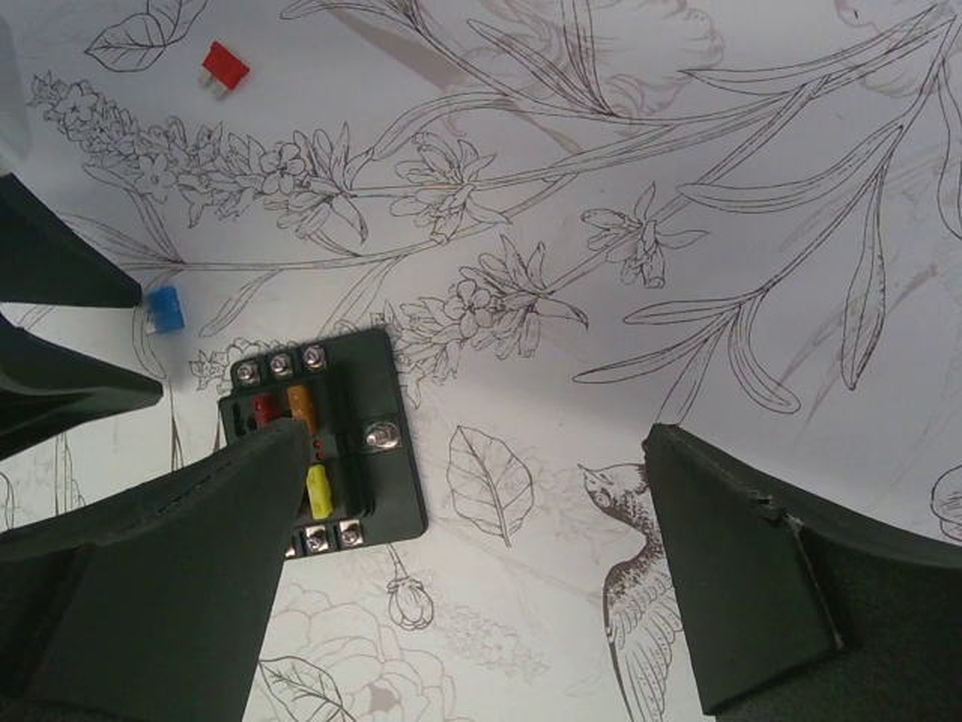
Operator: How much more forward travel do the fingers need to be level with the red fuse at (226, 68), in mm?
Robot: About 178 mm along the axis.
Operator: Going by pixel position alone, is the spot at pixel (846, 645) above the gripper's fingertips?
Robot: No.
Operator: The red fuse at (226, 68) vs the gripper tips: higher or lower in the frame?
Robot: In the frame, the red fuse at (226, 68) appears higher than the gripper tips.
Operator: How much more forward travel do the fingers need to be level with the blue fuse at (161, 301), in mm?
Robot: About 106 mm along the axis.
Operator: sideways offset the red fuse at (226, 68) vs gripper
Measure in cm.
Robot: 11 cm to the left or so.
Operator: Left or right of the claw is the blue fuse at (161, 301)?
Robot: Looks like left.
